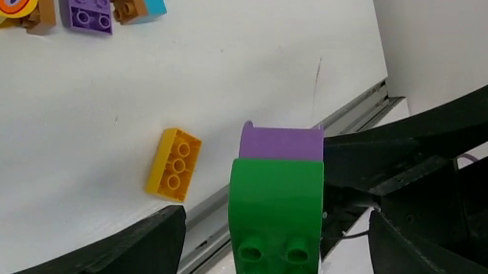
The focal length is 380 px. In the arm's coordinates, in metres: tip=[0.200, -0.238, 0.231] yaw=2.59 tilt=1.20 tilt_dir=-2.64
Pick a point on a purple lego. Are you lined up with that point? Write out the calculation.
Purple lego: pixel (261, 143)
Spot straight below the gripper: (58, 206)
Gap right in the picture ≈ -0.008 m (measured in the arm's xy plane; from this camera angle, the point appears right of the landing spot)
Gap up in the picture ≈ 0.028 m
Picture right, in the arm's axes = (cos(yaw), sin(yaw)) = (cos(2.59), sin(2.59)) = (-0.852, 0.524)
Picture up, in the arm's axes = (-sin(yaw), cos(yaw)) = (-0.524, -0.852)
Move = gap right × picture right + gap up × picture up = -0.008 × (-0.852, 0.524) + 0.028 × (-0.524, -0.852) = (-0.008, -0.028) m
Goal = tip + move = (0.200, -0.238) + (-0.008, -0.028) = (0.192, -0.266) m
Distance to move = √((-0.008)² + (-0.028)²) = 0.029 m
Lined up (within 0.02 m)? 0.029 ≥ 0.02, so no
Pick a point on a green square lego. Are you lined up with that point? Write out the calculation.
Green square lego: pixel (275, 209)
Spot straight below the gripper: (58, 206)
Gap right in the picture ≈ -0.014 m (measured in the arm's xy plane; from this camera angle, the point appears right of the landing spot)
Gap up in the picture ≈ 0.004 m
Picture right, in the arm's axes = (cos(yaw), sin(yaw)) = (cos(2.59), sin(2.59)) = (-0.852, 0.524)
Picture up, in the arm's axes = (-sin(yaw), cos(yaw)) = (-0.524, -0.852)
Move = gap right × picture right + gap up × picture up = -0.014 × (-0.852, 0.524) + 0.004 × (-0.524, -0.852) = (0.010, -0.011) m
Goal = tip + move = (0.200, -0.238) + (0.010, -0.011) = (0.210, -0.249) m
Distance to move = √(0.010² + (-0.011)²) = 0.015 m
Lined up (within 0.02 m)? 0.015 < 0.02, so yes
